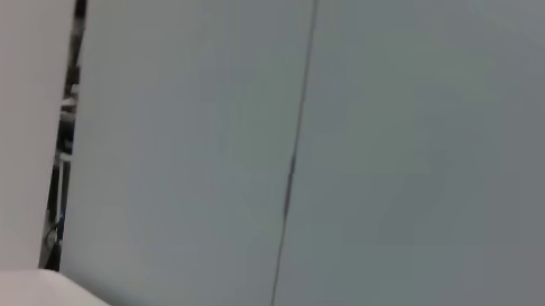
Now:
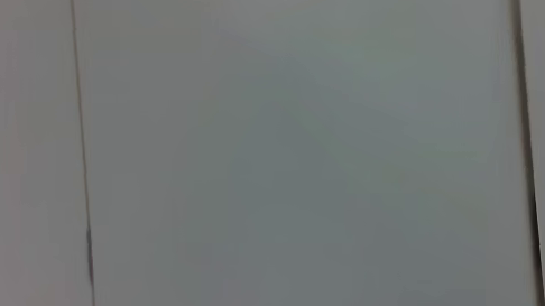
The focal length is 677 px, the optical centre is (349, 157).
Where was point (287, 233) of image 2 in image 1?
[510, 235]
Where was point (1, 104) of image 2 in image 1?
[236, 17]
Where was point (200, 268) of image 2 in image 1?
[399, 242]
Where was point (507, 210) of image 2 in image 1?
out of view
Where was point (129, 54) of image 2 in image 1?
out of view
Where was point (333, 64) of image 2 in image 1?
out of view
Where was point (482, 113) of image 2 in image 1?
out of view
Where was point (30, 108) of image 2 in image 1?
[263, 26]
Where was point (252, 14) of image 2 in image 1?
out of view
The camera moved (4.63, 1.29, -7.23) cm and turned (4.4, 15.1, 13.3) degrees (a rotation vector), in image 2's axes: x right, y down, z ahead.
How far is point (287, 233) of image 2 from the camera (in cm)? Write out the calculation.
Match in image 1: (510, 235)
Lens distortion: small
Corrected for the turn = (510, 235) rotated by (-4.4, -15.1, -13.3) degrees = (350, 267)
Disparity in x = 350 - 287 = 63 px
Pixels from centre = 350 - 349 = 1 px
Depth = (focal length · move right - pixels from centre · move ahead) / disparity = (677 · 4.63 - 1 · (-7.23)) / 63 = (3134.51 - (-7.23)) / 63 = 3141.74 / 63 = 49.9 cm
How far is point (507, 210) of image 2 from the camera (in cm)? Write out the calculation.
Match in image 1: out of view, so can't triangulate
Estimated depth ≈ 43.1 cm
